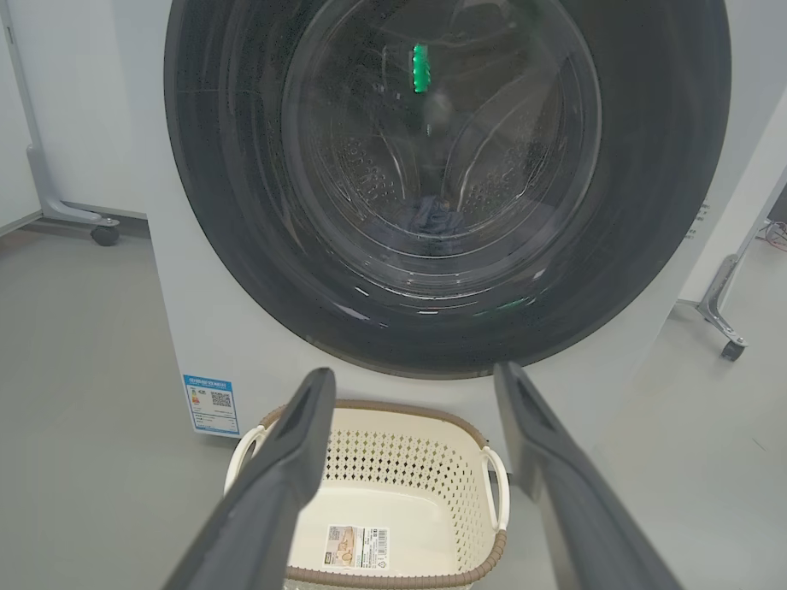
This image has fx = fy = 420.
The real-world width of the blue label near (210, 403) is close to 6.2 cm.
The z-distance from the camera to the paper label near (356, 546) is 53.3 cm.
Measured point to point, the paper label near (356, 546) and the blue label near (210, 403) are 27.1 cm apart.
